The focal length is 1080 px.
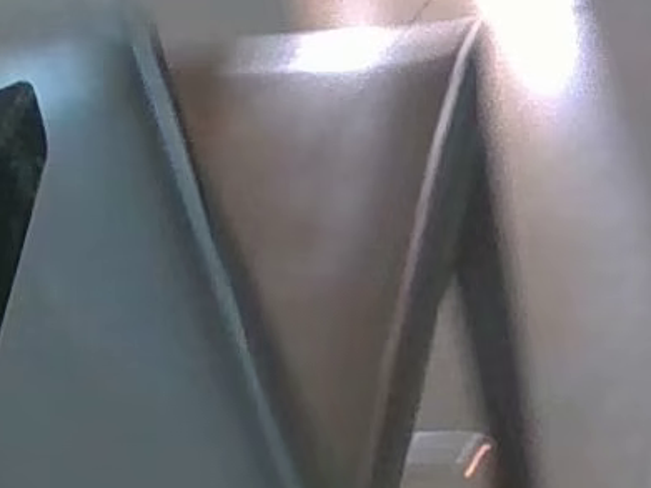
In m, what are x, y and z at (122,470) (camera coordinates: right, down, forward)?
(-0.052, 0.058, 0.288)

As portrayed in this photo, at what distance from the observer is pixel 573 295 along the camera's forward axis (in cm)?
127.3

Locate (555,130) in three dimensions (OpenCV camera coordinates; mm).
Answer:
(342, -167, 1559)

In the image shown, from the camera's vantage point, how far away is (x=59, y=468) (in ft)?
0.952

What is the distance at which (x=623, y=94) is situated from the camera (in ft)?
5.287

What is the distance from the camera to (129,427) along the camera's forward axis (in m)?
0.277

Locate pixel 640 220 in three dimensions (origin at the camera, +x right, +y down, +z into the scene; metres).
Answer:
(0.406, -0.030, 1.360)

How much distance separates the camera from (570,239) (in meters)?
1.354

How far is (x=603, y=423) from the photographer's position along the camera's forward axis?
3.650ft

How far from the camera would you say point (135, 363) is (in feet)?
0.866

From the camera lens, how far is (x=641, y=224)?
1.353 meters

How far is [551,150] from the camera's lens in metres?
1.521
